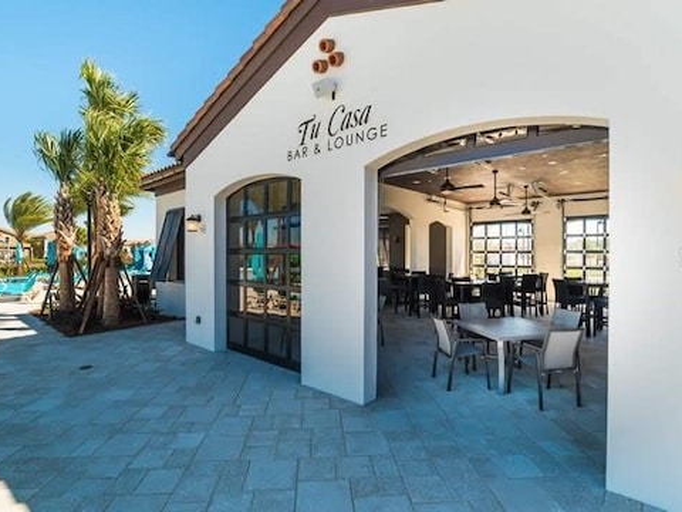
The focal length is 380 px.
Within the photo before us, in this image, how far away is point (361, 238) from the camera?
167 inches

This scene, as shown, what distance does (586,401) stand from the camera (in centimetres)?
438

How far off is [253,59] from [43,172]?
748 cm

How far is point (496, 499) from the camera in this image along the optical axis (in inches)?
102

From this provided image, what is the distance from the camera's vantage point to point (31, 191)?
20440 millimetres

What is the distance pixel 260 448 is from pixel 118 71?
9.26 m

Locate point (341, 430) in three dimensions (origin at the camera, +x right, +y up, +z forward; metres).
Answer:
(0.01, -1.66, 3.64)

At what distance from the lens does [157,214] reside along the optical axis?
11.2 m

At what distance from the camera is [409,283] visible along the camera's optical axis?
422 inches

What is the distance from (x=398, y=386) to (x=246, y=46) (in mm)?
5175

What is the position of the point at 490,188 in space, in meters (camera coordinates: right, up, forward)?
(4.56, 2.05, 11.77)

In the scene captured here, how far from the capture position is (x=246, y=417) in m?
3.91

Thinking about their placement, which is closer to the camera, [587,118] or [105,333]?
[587,118]

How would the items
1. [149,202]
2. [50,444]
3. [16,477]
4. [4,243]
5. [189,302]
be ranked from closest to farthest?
[16,477]
[50,444]
[189,302]
[149,202]
[4,243]

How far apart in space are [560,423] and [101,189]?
30.0 ft

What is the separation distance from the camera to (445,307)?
10111 millimetres

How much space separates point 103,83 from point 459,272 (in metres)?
13.0

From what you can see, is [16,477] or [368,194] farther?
[368,194]

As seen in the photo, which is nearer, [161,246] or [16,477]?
[16,477]

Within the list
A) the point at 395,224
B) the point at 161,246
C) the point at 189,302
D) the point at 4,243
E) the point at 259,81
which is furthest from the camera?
the point at 4,243

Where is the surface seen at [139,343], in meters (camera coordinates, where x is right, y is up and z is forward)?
(-3.76, -1.63, 7.07)

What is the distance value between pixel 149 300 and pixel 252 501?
9.46 metres

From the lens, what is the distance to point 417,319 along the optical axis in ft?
32.2
